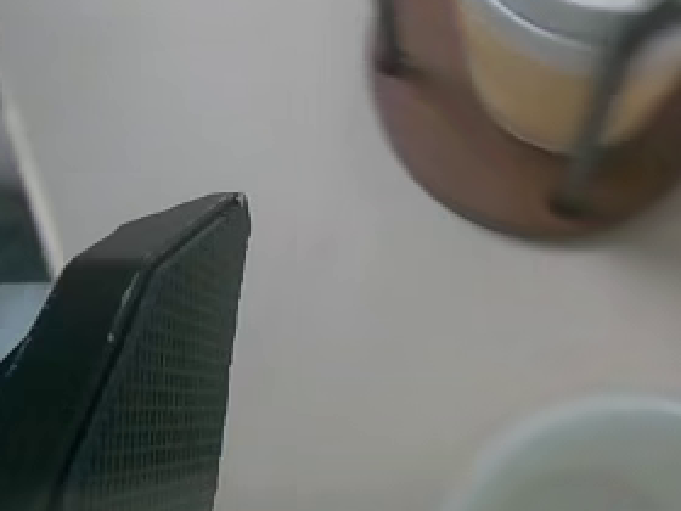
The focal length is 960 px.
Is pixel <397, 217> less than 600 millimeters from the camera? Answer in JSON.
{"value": true}
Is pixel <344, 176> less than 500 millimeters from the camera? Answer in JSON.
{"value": true}
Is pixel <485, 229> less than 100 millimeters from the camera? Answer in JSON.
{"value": false}
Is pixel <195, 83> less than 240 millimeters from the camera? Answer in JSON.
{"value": false}
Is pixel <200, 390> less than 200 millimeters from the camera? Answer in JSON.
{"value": true}
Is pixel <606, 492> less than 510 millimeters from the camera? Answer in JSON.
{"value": true}
